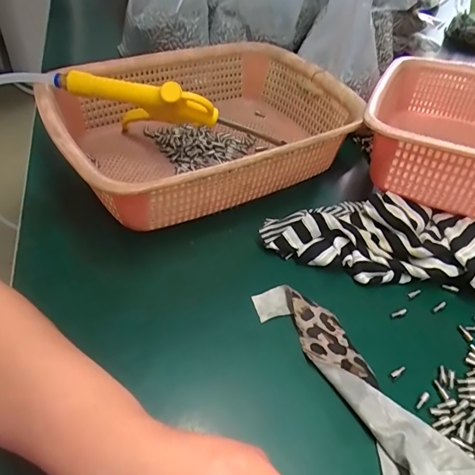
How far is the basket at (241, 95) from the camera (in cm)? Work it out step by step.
Endpoints: (66, 160), (352, 89)
True size ≈ 30.5 cm
Apparent size = √((352 - 66)² + (160 - 89)²) = 295 px
Focal length ≈ 410 px
Depth = focal length × true size / apparent size = 410 × 30.5 / 295 = 42.4 cm
